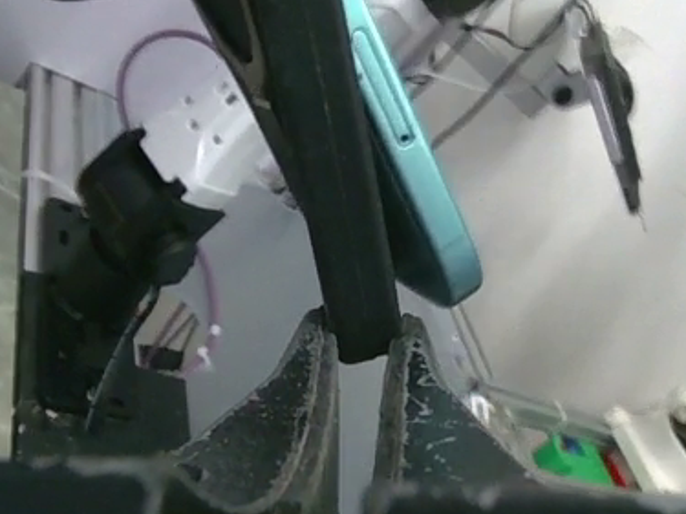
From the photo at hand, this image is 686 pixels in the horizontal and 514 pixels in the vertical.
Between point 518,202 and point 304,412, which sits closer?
point 304,412

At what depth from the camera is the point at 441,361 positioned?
2.993ft

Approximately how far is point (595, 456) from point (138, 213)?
28.32 inches

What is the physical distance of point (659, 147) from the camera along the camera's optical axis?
1.356 m

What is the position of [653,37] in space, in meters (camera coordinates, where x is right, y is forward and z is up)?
(0.471, 1.151, 0.332)

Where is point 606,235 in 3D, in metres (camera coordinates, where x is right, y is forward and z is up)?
(0.515, 1.505, 0.043)

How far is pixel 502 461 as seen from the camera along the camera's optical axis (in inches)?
3.12

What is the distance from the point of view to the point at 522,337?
1.683 meters

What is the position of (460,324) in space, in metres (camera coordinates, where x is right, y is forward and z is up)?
(0.151, 1.004, -0.086)

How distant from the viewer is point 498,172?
1.255 metres

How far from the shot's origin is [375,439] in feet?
0.288

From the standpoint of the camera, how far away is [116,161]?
52.5 centimetres

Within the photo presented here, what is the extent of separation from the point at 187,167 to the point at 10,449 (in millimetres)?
200

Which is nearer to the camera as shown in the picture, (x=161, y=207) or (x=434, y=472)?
(x=434, y=472)

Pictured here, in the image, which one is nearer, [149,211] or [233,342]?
[149,211]

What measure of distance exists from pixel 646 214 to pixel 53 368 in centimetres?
124.7

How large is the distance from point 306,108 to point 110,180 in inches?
16.87

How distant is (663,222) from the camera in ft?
5.058

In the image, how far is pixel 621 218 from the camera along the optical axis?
147.8 cm

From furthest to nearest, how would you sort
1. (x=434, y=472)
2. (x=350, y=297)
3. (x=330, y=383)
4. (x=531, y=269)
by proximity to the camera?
(x=531, y=269) > (x=350, y=297) > (x=330, y=383) > (x=434, y=472)

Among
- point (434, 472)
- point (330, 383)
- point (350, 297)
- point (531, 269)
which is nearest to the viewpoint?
point (434, 472)

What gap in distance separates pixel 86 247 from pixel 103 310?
0.150 ft

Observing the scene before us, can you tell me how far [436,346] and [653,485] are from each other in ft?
1.092
